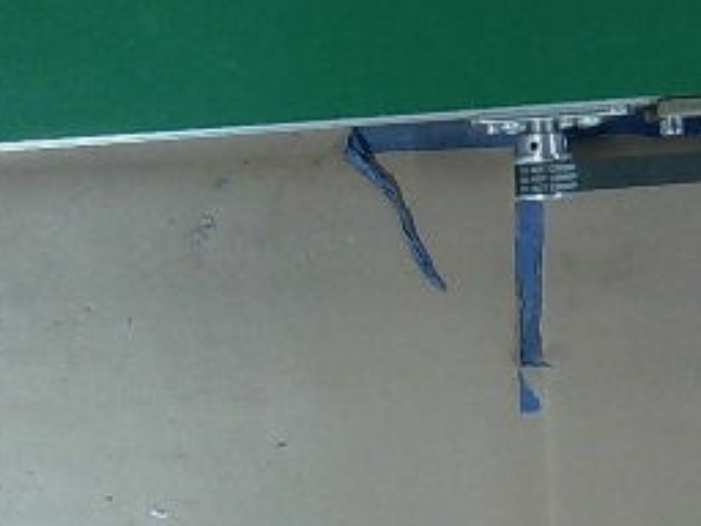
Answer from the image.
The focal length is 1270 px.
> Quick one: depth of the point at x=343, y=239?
46.2 centimetres
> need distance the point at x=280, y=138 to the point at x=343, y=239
4.3 centimetres
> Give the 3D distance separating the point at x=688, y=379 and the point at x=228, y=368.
16.8 centimetres
